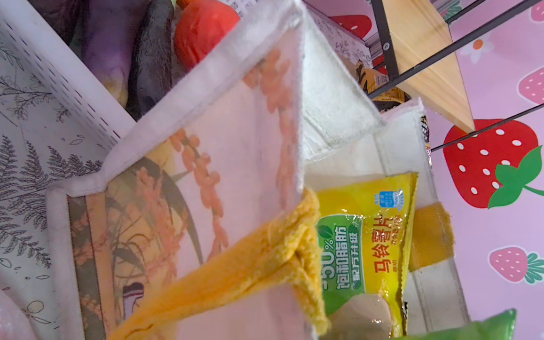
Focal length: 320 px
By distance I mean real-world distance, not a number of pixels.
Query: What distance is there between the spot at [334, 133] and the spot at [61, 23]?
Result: It's about 0.228 m.
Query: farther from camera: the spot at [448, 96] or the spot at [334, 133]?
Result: I think the spot at [448, 96].
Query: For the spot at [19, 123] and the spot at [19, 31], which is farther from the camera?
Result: Farther: the spot at [19, 123]
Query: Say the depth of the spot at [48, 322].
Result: It's about 0.229 m away.
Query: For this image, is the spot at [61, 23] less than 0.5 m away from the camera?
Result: yes
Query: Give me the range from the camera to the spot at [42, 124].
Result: It's roughly 0.274 m from the lens.
